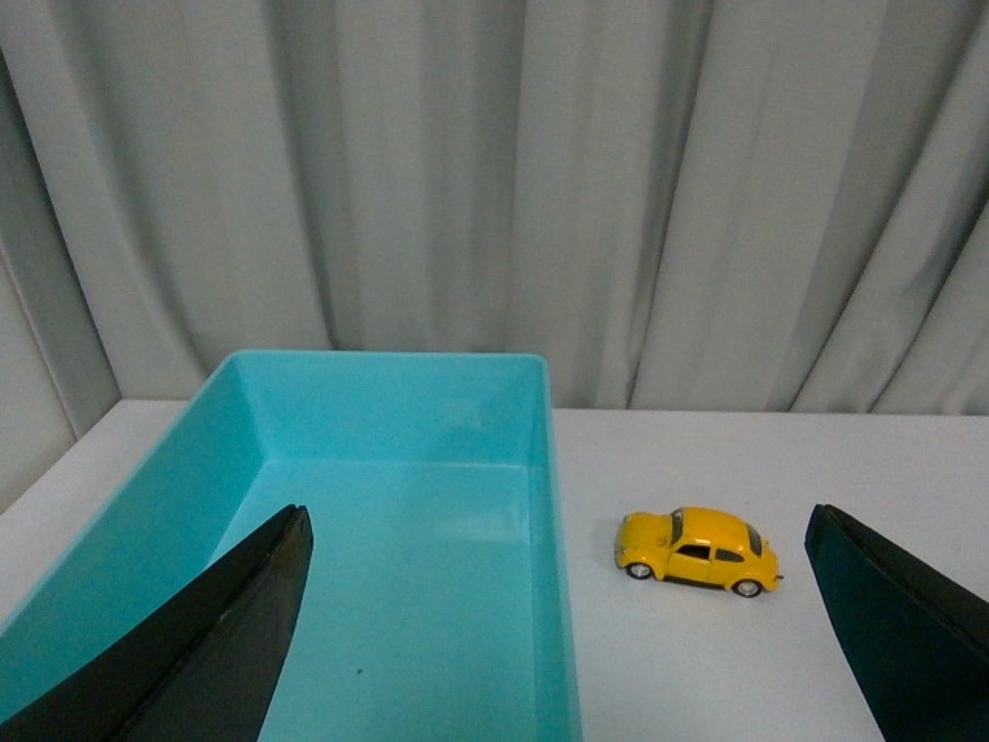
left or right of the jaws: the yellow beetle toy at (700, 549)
Right for the yellow beetle toy at (700, 549).
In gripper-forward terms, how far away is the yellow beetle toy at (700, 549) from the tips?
Around 21.0 centimeters to go.
